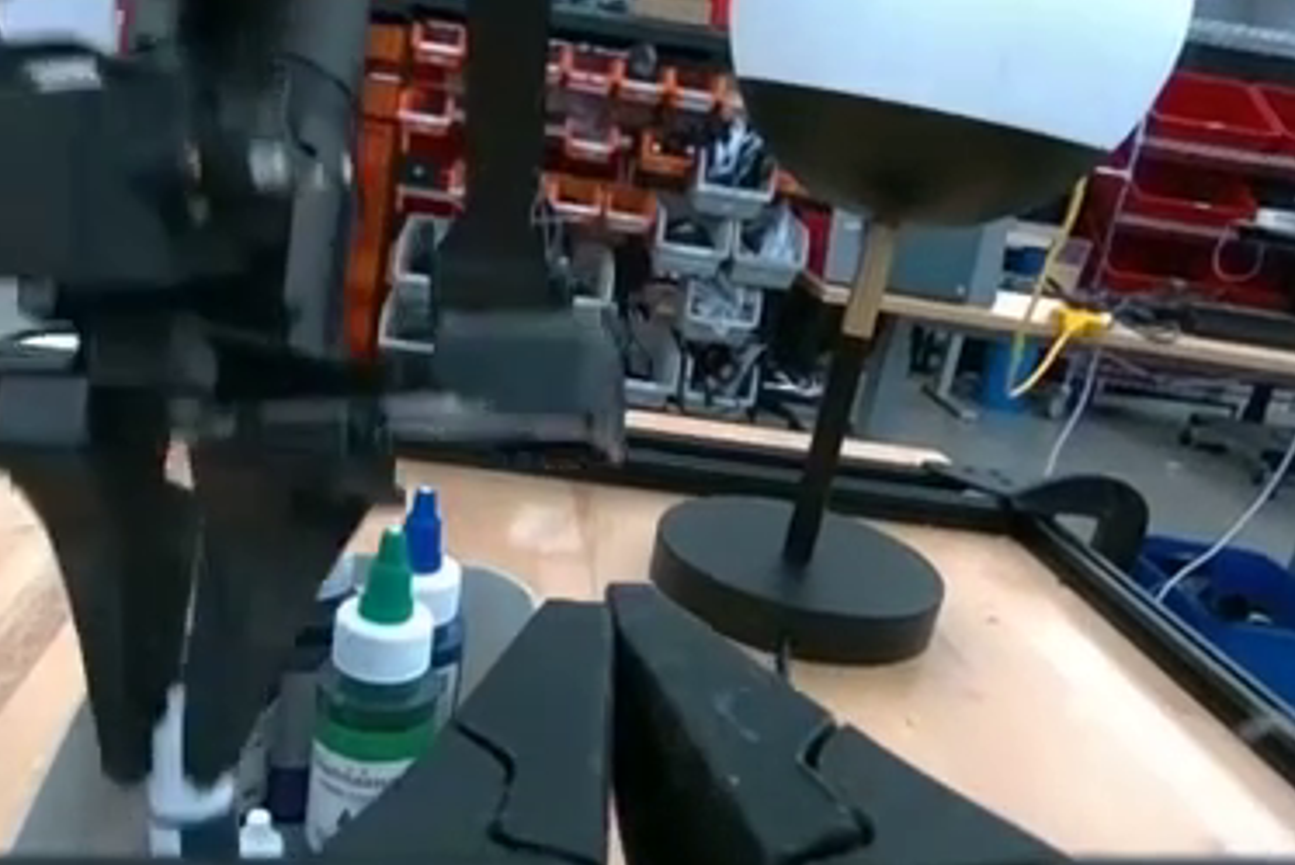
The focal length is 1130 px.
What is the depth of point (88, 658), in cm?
23.5
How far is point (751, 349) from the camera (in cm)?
228.0
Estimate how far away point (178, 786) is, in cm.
23.4
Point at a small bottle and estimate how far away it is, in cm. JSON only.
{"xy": [376, 689], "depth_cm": 30.8}
